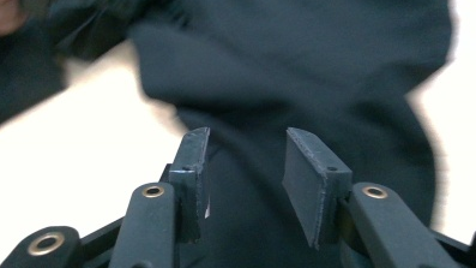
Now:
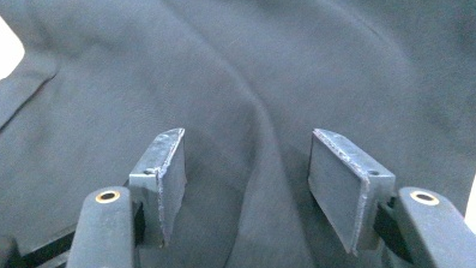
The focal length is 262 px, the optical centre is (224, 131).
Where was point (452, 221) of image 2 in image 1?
on the gripper
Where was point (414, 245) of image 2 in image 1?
on the gripper
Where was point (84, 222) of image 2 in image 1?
on the gripper
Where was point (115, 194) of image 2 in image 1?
on the gripper
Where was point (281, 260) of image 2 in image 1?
out of view
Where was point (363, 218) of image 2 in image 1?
moved
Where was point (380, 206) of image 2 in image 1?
on the gripper
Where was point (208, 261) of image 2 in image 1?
out of view
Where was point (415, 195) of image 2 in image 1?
on the gripper
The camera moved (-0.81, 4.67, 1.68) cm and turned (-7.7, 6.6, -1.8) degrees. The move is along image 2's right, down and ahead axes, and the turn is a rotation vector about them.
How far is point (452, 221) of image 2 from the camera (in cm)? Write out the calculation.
In image 1: it moves with the camera, so can't triangulate
Estimated depth ≈ 5.5 cm
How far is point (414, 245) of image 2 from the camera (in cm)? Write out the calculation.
In image 1: it moves with the camera, so can't triangulate
Estimated depth ≈ 5.2 cm
